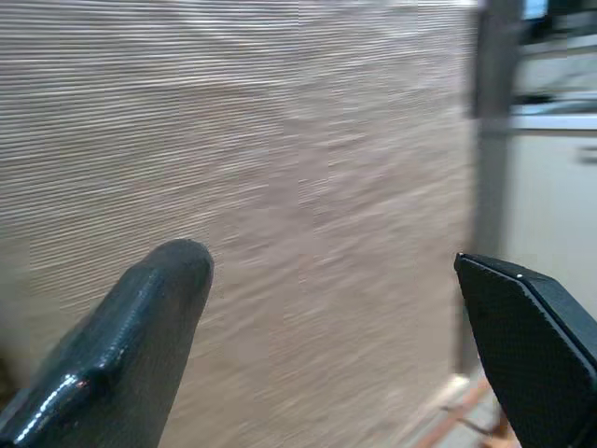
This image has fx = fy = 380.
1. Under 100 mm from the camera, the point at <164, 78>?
Nope
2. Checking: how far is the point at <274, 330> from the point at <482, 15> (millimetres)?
266
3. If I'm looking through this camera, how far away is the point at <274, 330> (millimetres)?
224
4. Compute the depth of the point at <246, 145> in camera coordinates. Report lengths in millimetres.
186
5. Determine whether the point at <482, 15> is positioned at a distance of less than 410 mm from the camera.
Yep
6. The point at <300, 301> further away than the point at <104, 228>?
Yep
